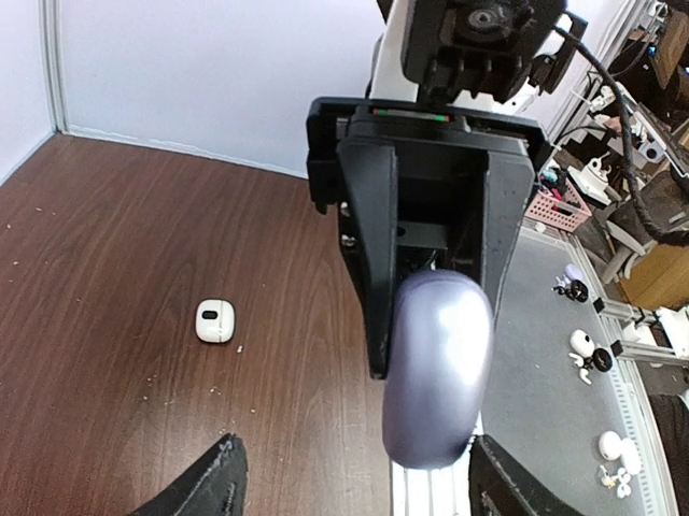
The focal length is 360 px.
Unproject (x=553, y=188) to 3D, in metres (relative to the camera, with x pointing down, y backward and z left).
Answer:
(-0.224, -0.885, -0.555)

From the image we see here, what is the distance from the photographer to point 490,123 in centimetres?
13.2

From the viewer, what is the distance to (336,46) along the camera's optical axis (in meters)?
0.528

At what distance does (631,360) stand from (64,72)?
1333 mm

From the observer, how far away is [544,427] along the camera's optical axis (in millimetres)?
442

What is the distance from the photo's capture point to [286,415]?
0.367 metres

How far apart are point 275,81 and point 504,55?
586 mm

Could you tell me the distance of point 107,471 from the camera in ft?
0.859

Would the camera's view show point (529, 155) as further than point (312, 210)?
No

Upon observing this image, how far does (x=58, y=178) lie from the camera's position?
0.475m

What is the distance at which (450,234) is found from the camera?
16.1cm

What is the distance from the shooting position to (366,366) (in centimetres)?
43.7

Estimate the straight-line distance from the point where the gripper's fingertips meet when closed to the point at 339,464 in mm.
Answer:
297

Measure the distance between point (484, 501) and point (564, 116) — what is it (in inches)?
28.41

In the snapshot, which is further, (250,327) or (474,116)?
(250,327)

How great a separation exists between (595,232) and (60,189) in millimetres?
2024

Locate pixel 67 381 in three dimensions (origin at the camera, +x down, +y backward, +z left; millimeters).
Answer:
(123, -301, 316)

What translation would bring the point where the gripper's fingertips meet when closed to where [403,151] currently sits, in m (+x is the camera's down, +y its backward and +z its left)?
(-0.096, -0.032, -0.017)

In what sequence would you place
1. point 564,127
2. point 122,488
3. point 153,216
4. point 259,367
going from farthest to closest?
point 564,127
point 153,216
point 259,367
point 122,488

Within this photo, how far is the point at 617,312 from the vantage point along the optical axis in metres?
0.669

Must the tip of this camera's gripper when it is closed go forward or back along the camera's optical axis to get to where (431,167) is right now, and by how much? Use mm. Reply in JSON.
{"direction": "forward", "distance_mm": 37}

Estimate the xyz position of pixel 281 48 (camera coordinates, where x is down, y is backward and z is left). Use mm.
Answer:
(-373, -528, 122)

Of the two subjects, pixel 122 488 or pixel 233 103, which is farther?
pixel 233 103

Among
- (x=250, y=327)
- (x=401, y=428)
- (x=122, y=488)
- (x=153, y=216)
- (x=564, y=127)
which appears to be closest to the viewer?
(x=401, y=428)

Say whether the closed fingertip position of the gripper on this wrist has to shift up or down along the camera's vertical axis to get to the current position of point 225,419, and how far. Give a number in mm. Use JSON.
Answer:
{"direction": "down", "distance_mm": 105}

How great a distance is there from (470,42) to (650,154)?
2.607 ft

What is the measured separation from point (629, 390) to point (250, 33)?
3.128ft
